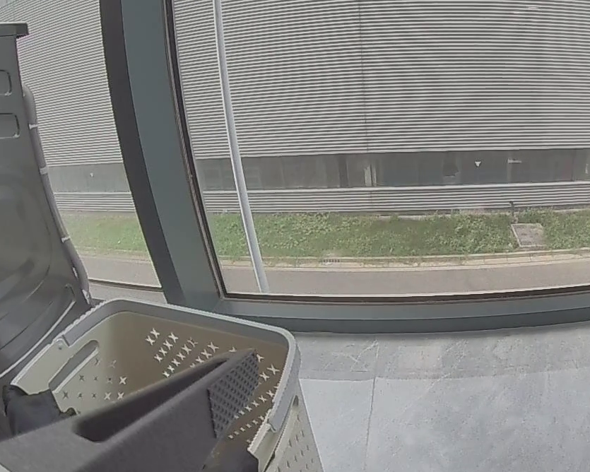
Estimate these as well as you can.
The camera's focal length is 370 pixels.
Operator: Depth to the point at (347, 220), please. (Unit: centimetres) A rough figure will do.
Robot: 91 cm
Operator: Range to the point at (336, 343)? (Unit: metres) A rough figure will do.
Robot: 0.96 m
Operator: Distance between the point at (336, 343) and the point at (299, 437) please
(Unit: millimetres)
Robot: 515 mm
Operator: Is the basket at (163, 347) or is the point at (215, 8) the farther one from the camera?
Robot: the point at (215, 8)
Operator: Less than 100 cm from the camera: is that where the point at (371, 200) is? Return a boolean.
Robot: true
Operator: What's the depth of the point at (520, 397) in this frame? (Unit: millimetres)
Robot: 667 mm
